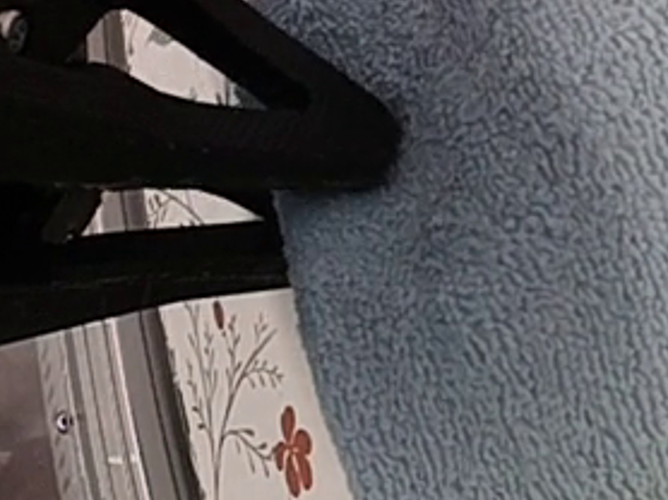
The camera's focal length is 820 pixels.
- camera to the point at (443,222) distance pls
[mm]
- The camera is 118 mm from the point at (443,222).
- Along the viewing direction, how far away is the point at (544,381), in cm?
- Around 10.1 cm.
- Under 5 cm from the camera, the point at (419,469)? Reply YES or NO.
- NO
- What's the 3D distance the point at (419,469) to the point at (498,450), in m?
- It comes to 0.017 m.
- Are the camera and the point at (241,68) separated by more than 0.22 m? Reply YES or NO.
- NO
